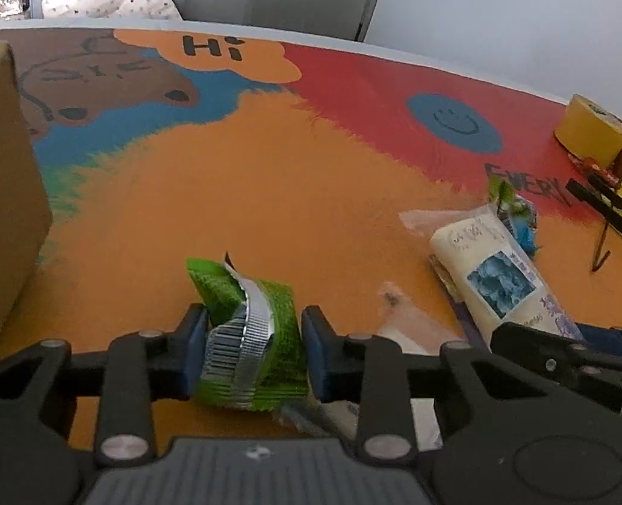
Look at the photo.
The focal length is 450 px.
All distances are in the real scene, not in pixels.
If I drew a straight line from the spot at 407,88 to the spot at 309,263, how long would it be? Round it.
A string stretched from the spot at 407,88 to the spot at 309,263 would measure 26 cm.
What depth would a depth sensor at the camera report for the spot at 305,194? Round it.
The depth of the spot at 305,194 is 26 cm.
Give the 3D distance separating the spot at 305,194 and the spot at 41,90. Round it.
A string stretched from the spot at 305,194 to the spot at 41,90 would measure 20 cm.
